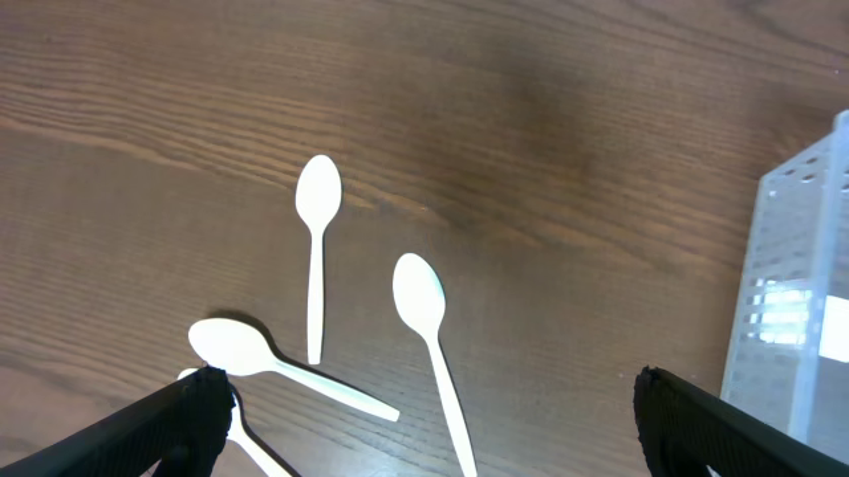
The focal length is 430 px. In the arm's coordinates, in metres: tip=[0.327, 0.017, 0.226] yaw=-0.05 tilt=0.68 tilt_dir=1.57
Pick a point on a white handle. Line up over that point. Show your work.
White handle: at (334, 390)
Going straight down, the gripper lands at: (438, 353)
Offset right in the picture ≈ -0.077 m
Offset up in the picture ≈ -0.029 m
Picture right, in the arm's axes = (cos(yaw), sin(yaw)) = (cos(-0.05), sin(-0.05)) = (0.999, -0.050)
Picture up, in the arm's axes = (-sin(yaw), cos(yaw)) = (0.050, 0.999)
Move = offset right × picture right + offset up × picture up = -0.077 × (0.999, -0.050) + (-0.029) × (0.050, 0.999) = (-0.078, -0.025) m
Target = tip + move = (0.327, 0.017) + (-0.078, -0.025) = (0.249, -0.008) m
Distance to move = √((-0.078)² + (-0.025)²) = 0.082 m
Lined up before moving (within 0.02 m)? 0.082 ≥ 0.02, so no
